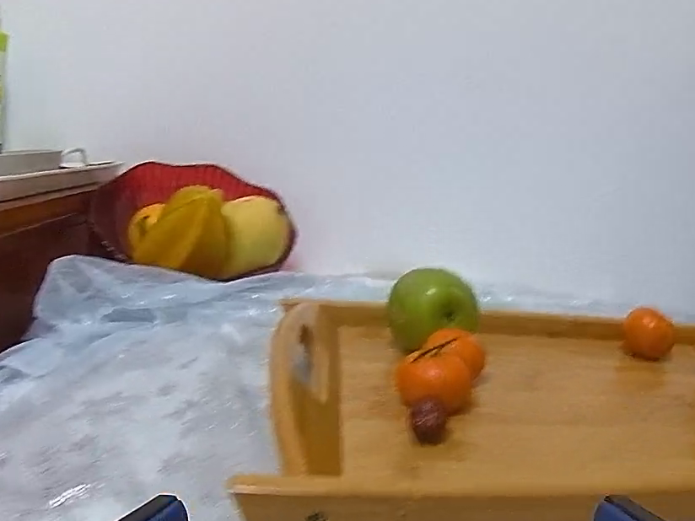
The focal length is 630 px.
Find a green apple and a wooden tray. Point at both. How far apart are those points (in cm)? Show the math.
Green apple: at (428, 300), depth ≈ 38.7 cm
Wooden tray: at (568, 421), depth ≈ 33.8 cm
Offset in the image plane ≈ 10.3 cm
Depth offset = 38.7 - 33.8 = 4.9 cm
Straight-line distance = √(offset in the image plane² + depth offset²) = √(10.3² + 4.9²) = 11.4 cm
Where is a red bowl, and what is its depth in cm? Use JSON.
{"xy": [147, 182], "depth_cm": 65.9}
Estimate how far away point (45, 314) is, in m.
0.44
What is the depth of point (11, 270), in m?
0.46
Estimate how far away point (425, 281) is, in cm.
39.4
